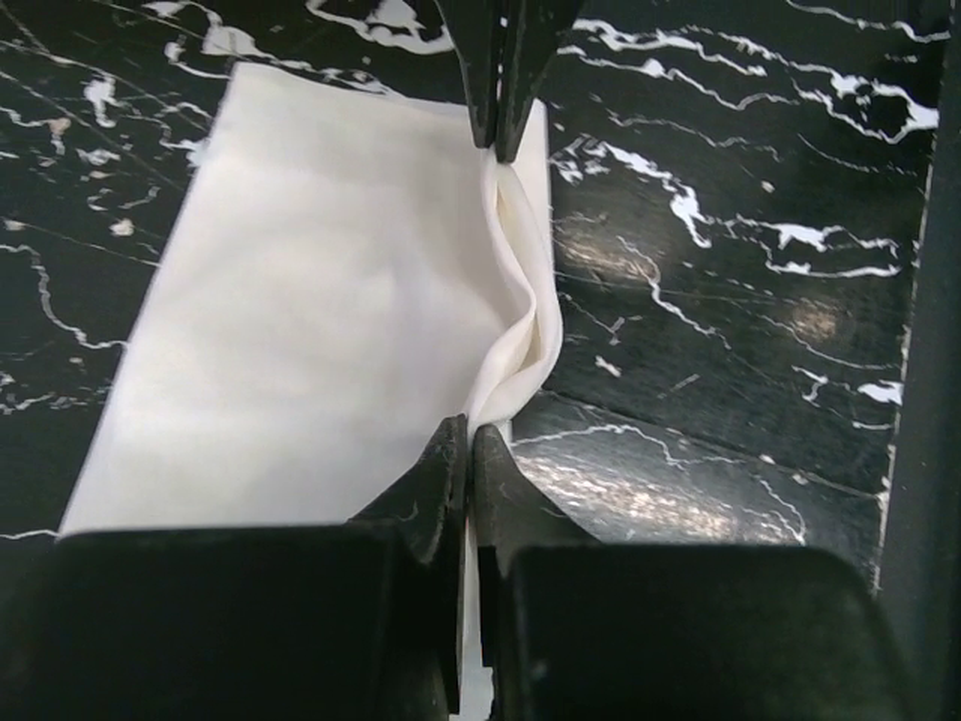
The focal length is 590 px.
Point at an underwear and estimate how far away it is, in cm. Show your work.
Pixel: (301, 316)
Endpoints: (146, 298), (559, 351)
Size in the image = √((559 - 146)² + (351 - 298)²) = 416 px
True size ≈ 13.1 cm
Depth = focal length · true size / size in the image = 590 · 13.1 / 416 = 18.6 cm
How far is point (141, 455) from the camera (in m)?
0.171
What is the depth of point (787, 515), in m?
0.171
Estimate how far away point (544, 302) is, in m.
0.169
